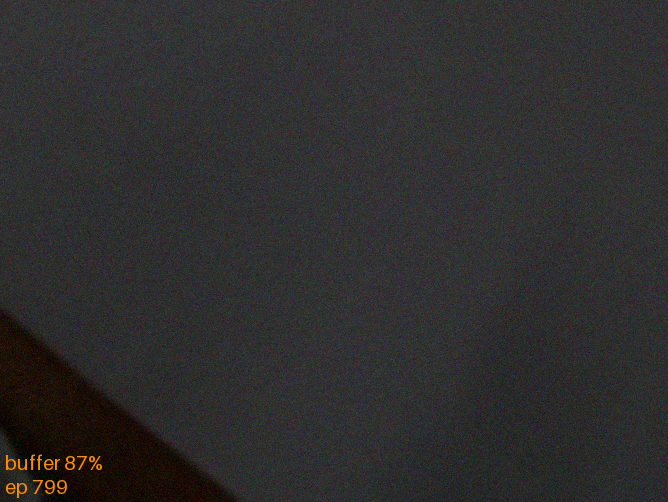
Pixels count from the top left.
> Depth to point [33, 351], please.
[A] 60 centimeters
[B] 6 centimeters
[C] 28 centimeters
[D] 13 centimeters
D
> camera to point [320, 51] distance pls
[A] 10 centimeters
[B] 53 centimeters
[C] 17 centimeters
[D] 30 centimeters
C
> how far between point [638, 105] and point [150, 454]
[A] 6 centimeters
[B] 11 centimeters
B
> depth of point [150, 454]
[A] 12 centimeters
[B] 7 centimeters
A
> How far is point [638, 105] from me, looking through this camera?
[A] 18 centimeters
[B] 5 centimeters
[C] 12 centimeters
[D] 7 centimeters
A
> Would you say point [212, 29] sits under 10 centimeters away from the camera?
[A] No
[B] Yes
A
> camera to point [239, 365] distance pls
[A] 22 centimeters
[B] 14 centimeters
B
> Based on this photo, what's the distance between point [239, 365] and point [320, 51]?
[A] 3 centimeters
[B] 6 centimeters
B
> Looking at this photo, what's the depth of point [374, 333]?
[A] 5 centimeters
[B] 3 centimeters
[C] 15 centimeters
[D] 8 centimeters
C
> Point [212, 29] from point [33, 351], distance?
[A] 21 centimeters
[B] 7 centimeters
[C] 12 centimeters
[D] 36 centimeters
B
